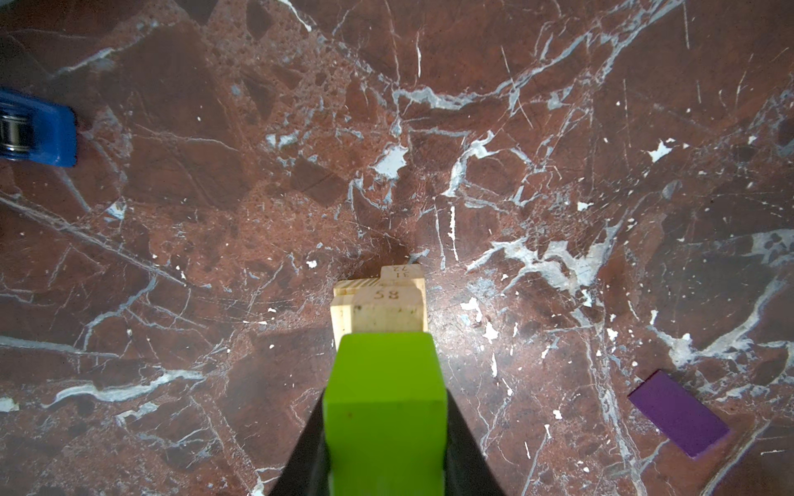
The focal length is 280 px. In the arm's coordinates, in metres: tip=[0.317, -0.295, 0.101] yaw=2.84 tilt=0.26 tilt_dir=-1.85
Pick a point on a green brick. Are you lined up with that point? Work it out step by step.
Green brick: at (381, 407)
Going straight down, the gripper lands at: (393, 408)
Error right in the image: about -0.003 m
Error up in the image: about 0.020 m
Image right, in the arm's axes = (cos(yaw), sin(yaw)) = (cos(2.84), sin(2.84)) = (-0.955, 0.297)
Image up, in the arm's axes = (-sin(yaw), cos(yaw)) = (-0.297, -0.955)
Move = error right * image right + error up * image up = -0.003 * (-0.955, 0.297) + 0.020 * (-0.297, -0.955) = (-0.003, -0.020) m
Goal = tip + move = (0.317, -0.295) + (-0.003, -0.020) = (0.314, -0.315) m
Distance to move = sqrt((-0.003)^2 + (-0.020)^2) = 0.02022 m
Lined up (within 0.02 m)? 0.02022 >= 0.02, so no
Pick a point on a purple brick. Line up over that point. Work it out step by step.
Purple brick: at (679, 418)
Going straight down, the gripper lands at: (393, 408)
Error right in the image: about 0.189 m
Error up in the image: about -0.073 m
Image right, in the arm's axes = (cos(yaw), sin(yaw)) = (cos(2.84), sin(2.84)) = (-0.955, 0.297)
Image up, in the arm's axes = (-sin(yaw), cos(yaw)) = (-0.297, -0.955)
Move = error right * image right + error up * image up = 0.189 * (-0.955, 0.297) + (-0.073) * (-0.297, -0.955) = (-0.159, 0.126) m
Goal = tip + move = (0.317, -0.295) + (-0.159, 0.126) = (0.158, -0.169) m
Distance to move = sqrt((-0.159)^2 + 0.126^2) = 0.203 m
Already lined up (within 0.02 m)? 0.203 >= 0.02, so no
